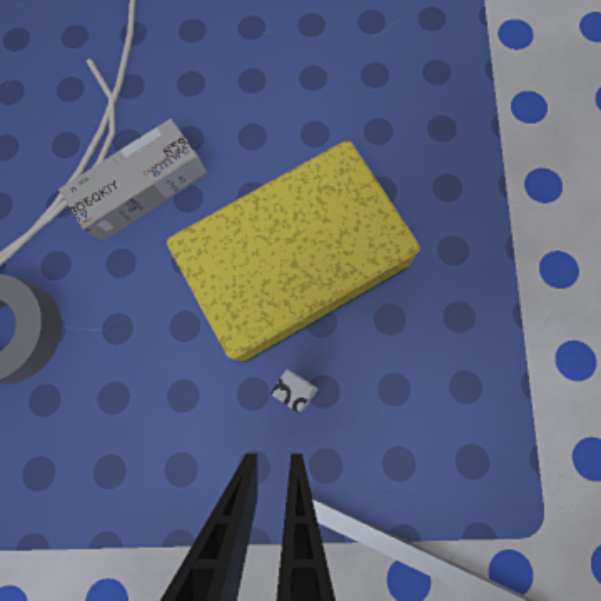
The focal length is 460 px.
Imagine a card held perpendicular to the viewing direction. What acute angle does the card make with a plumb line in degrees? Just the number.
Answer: 78
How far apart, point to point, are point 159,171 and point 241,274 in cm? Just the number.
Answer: 8.1
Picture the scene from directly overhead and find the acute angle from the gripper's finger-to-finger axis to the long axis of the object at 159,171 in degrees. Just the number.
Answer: 35
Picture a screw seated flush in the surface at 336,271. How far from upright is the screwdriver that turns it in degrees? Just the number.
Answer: 0
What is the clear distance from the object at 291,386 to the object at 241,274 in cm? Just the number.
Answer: 1.9
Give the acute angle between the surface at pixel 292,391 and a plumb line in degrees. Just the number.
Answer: 90
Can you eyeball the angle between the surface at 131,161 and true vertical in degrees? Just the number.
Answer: 90
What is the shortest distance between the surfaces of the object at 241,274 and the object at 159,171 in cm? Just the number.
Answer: 3.7
